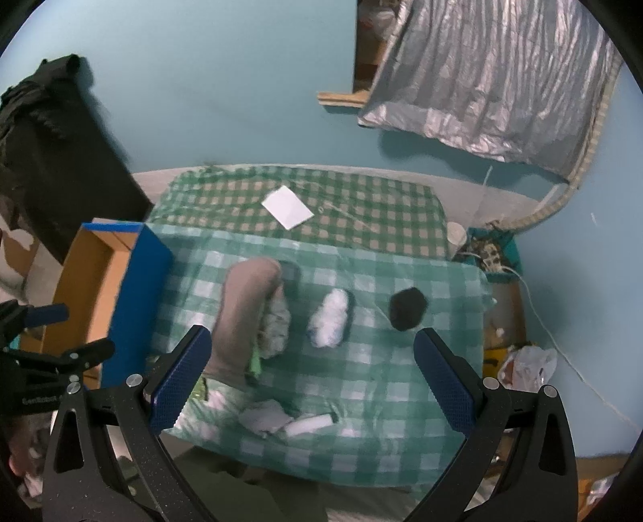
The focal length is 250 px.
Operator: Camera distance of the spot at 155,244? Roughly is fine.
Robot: It's 15 inches away.
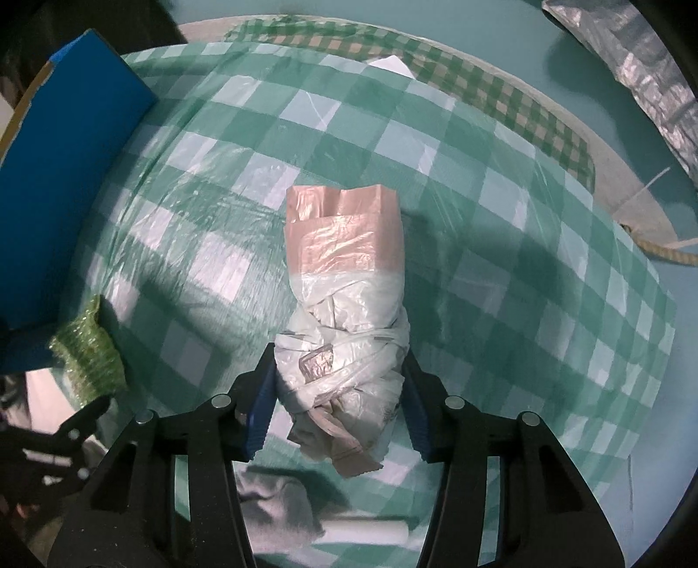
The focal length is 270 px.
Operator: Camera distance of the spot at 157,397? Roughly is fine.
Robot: It's 6 inches away.
